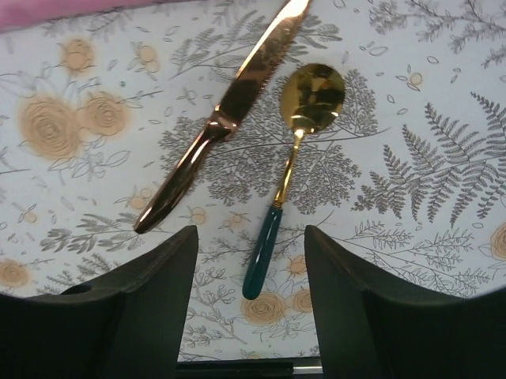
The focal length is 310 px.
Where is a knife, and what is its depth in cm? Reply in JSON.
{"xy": [269, 50], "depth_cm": 19.3}
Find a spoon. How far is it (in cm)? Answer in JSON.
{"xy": [313, 91], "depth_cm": 19.1}
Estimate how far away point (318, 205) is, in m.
0.238
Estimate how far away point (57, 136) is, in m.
0.218
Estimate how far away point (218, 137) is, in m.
0.213
